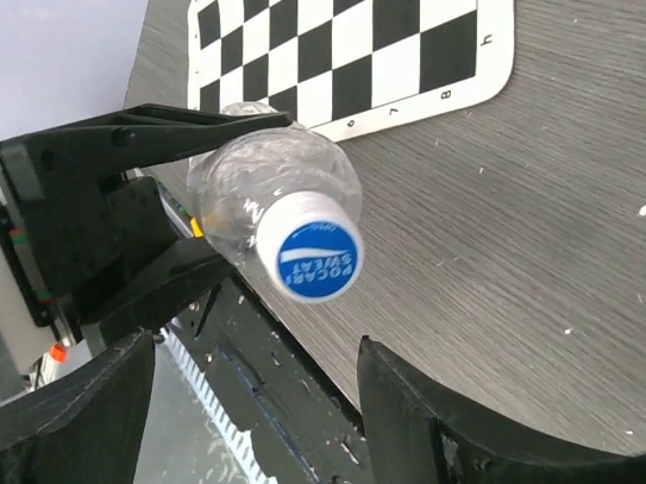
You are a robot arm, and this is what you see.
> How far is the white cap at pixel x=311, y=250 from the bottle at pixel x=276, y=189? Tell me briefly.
I'd say 0.036 meters.
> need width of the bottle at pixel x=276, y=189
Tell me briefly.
It measures about 0.061 meters.
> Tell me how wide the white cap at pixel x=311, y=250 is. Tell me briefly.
The white cap at pixel x=311, y=250: about 0.029 meters.
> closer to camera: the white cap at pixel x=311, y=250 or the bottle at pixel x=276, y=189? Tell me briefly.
The white cap is the nearer one.
